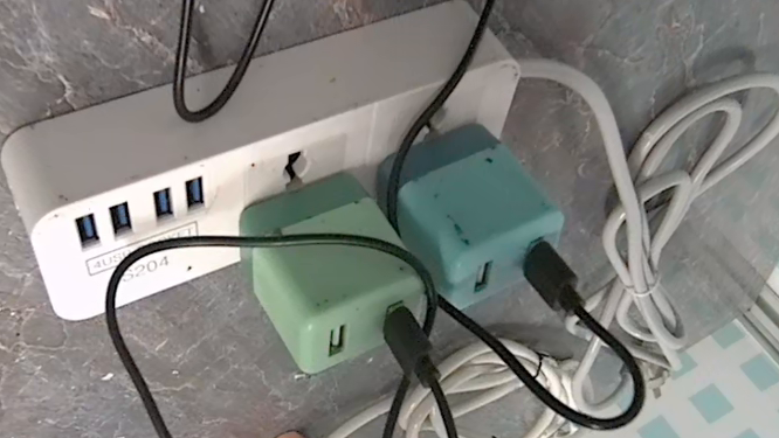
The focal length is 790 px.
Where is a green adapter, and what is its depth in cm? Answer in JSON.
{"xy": [328, 292], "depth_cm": 21.6}
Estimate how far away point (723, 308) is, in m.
0.699
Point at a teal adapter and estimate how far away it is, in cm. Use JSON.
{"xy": [476, 214], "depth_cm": 23.2}
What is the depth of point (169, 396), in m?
0.355
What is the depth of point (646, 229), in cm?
43.8
